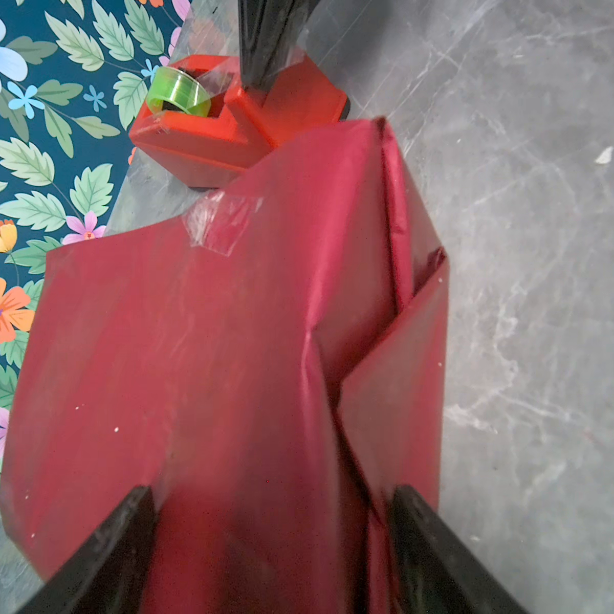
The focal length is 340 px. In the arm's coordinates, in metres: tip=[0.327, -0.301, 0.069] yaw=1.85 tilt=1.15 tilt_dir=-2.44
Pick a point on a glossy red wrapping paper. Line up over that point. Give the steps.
Glossy red wrapping paper: at (235, 369)
Spot straight below the gripper: (273, 508)
Offset right in the picture ≈ 0.011 m (measured parallel to the ground, though from here the point appears left of the landing spot)
Offset up in the picture ≈ 0.028 m
Picture right, in the arm's axes = (cos(yaw), sin(yaw)) = (cos(1.85), sin(1.85)) = (-0.276, 0.961)
Picture up, in the arm's axes = (-sin(yaw), cos(yaw)) = (-0.961, -0.276)
Move = offset right * picture right + offset up * picture up = 0.011 * (-0.276, 0.961) + 0.028 * (-0.961, -0.276) = (-0.030, 0.003) m
Goal = tip + move = (0.327, -0.301) + (-0.030, 0.003) = (0.297, -0.298) m
Length of the move = sqrt((-0.030)^2 + 0.003^2) = 0.030 m
Already lined up (within 0.02 m)? 0.030 >= 0.02, so no
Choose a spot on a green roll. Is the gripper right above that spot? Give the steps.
Green roll: at (177, 90)
Spot straight below the gripper: (273, 508)
Offset right in the picture ≈ -0.054 m
Offset up in the picture ≈ 0.215 m
Picture right, in the arm's axes = (cos(yaw), sin(yaw)) = (cos(1.85), sin(1.85)) = (-0.276, 0.961)
Picture up, in the arm's axes = (-sin(yaw), cos(yaw)) = (-0.961, -0.276)
Move = offset right * picture right + offset up * picture up = -0.054 * (-0.276, 0.961) + 0.215 * (-0.961, -0.276) = (-0.192, -0.111) m
Goal = tip + move = (0.327, -0.301) + (-0.192, -0.111) = (0.135, -0.412) m
Length of the move = sqrt((-0.192)^2 + (-0.111)^2) = 0.222 m
Lined up (within 0.02 m)? 0.222 >= 0.02, so no
